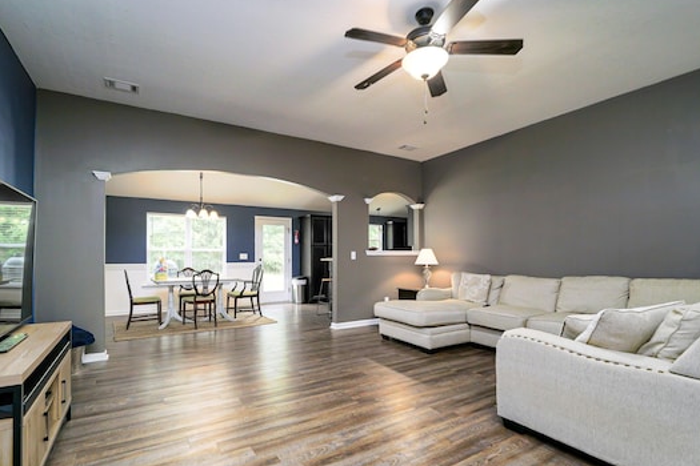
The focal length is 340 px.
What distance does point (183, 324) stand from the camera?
17.8ft

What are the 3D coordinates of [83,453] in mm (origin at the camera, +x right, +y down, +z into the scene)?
(-1552, 1283, 1796)

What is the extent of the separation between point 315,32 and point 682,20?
109 inches

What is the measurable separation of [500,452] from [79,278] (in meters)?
4.14

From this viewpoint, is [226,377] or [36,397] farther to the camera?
[226,377]

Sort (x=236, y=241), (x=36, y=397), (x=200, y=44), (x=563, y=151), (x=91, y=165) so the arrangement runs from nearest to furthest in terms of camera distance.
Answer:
(x=36, y=397)
(x=200, y=44)
(x=91, y=165)
(x=563, y=151)
(x=236, y=241)

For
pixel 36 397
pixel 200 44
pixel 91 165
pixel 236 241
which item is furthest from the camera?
pixel 236 241

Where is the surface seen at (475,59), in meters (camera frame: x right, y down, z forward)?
(1.10, -1.54, 3.19)

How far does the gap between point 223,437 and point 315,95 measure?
332cm

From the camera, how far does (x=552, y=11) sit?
2.64m

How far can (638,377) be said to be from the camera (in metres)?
1.71

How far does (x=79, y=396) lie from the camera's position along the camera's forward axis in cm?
255

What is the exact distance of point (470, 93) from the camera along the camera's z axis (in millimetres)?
3848

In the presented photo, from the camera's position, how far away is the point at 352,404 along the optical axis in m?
2.55

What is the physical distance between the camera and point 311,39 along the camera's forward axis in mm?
2840

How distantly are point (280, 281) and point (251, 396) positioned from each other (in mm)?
6060

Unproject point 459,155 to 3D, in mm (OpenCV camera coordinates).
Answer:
(1773, -1261, 5792)

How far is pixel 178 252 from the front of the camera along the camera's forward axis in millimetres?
7472

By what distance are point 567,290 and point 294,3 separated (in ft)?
13.2

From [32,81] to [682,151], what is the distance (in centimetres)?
648

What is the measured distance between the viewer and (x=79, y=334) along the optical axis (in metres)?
3.16

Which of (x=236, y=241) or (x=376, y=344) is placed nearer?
(x=376, y=344)

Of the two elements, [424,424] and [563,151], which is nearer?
[424,424]
